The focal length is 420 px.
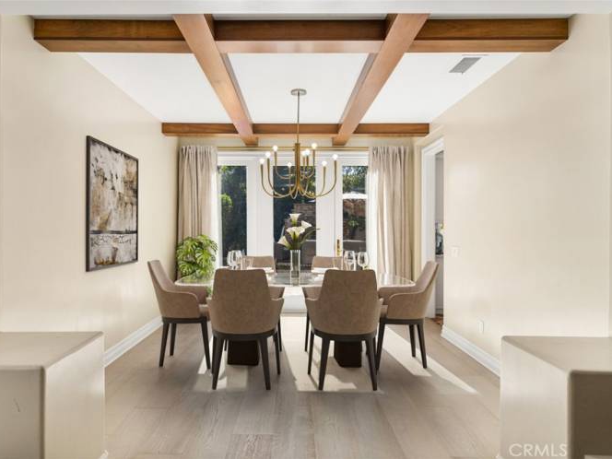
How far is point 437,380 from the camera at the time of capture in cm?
338

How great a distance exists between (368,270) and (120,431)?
1.89 metres

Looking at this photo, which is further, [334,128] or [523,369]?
[334,128]

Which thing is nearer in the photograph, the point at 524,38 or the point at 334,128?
the point at 524,38

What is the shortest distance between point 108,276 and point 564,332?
141 inches

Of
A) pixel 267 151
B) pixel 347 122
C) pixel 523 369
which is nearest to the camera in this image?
pixel 523 369

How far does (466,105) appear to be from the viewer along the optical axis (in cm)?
428

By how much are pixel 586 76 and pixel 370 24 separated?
1330 millimetres

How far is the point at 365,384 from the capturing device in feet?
10.6

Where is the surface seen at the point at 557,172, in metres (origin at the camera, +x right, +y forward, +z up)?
(1.65, 2.83, 0.37)

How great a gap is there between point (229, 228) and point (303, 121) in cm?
195

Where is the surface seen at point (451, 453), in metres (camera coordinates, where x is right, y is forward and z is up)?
(0.78, 2.29, -1.21)

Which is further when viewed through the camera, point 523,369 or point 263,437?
point 263,437

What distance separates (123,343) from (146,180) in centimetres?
180

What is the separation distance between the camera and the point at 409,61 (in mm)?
3364

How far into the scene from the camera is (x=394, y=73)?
11.9 ft

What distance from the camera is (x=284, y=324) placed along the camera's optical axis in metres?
5.22

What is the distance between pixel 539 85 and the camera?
3042mm

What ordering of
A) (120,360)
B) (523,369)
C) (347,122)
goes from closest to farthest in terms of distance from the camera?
(523,369) < (120,360) < (347,122)

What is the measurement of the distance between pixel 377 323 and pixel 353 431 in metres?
0.95

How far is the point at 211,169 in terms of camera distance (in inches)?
230

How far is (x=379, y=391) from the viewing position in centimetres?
312

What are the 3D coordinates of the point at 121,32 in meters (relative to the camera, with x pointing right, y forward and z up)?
(-1.18, 2.60, 1.26)
